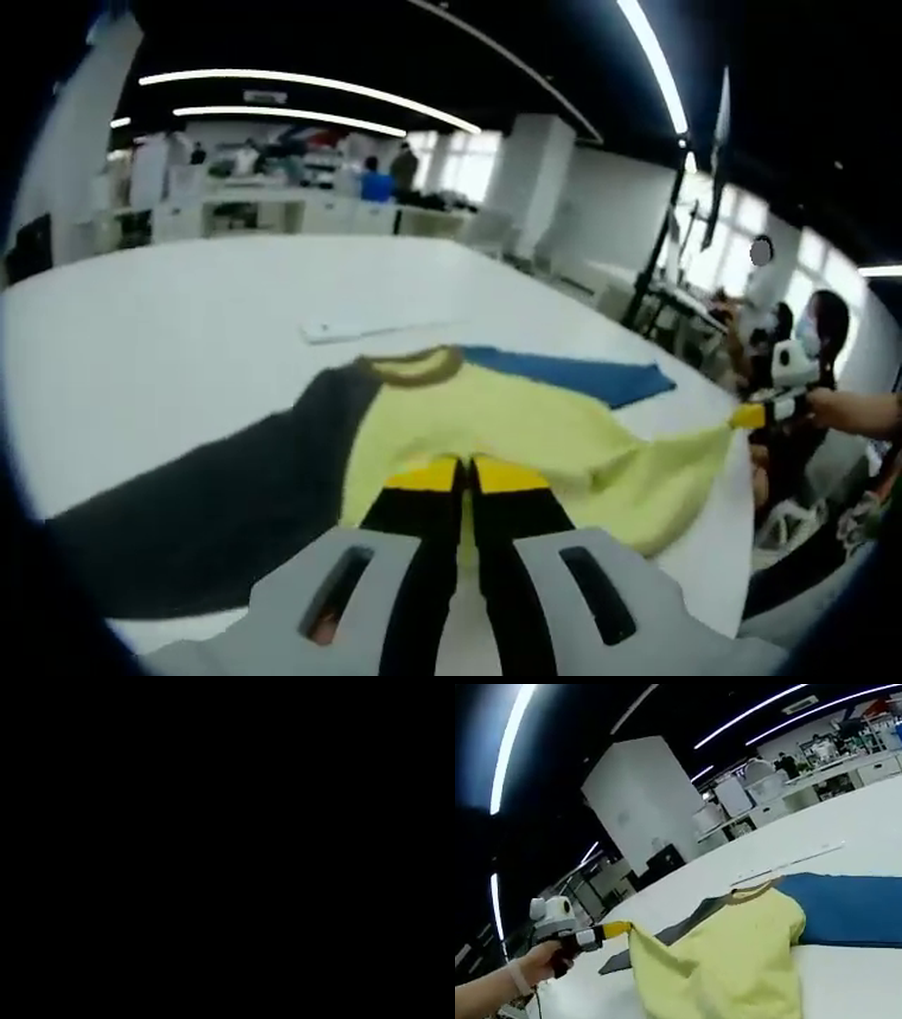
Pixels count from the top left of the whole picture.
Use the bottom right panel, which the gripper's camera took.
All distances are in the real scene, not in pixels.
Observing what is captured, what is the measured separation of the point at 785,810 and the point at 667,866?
147.0cm

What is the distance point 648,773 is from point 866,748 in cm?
432.0

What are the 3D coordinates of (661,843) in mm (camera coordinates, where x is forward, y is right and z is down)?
(3127, -208, -107)

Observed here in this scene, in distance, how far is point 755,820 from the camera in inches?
96.36

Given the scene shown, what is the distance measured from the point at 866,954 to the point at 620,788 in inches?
131.98

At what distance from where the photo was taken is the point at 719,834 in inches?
128.06

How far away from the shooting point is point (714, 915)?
19.07 inches

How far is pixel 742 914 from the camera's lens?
15.94 inches

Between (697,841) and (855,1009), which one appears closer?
(855,1009)

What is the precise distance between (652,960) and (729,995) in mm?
146

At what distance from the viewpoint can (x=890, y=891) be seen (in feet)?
0.69

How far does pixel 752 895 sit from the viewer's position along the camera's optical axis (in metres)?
0.45

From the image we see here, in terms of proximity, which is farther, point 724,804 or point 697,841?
point 697,841

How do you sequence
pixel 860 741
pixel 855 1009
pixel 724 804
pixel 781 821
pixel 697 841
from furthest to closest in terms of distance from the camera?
pixel 860 741 → pixel 697 841 → pixel 724 804 → pixel 781 821 → pixel 855 1009

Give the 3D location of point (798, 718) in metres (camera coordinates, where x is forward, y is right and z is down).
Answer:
(5.081, 2.560, -3.526)

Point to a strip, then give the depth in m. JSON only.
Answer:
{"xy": [786, 864], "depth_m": 0.503}

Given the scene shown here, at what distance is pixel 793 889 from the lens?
1.215ft

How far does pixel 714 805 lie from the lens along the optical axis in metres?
2.82
